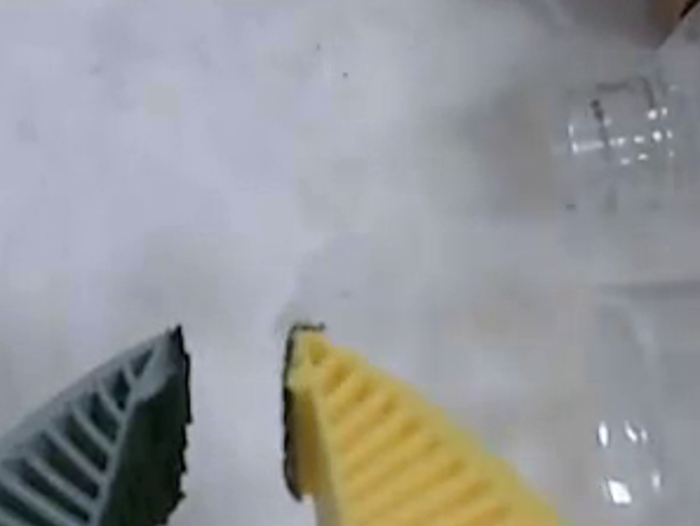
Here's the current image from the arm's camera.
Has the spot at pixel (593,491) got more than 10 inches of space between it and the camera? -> No.
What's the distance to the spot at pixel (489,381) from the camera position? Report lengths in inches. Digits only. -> 6.6
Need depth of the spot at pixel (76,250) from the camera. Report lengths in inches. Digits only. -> 6.9
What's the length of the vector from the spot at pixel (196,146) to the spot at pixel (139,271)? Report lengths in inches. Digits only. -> 0.9
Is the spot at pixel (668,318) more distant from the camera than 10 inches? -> No.
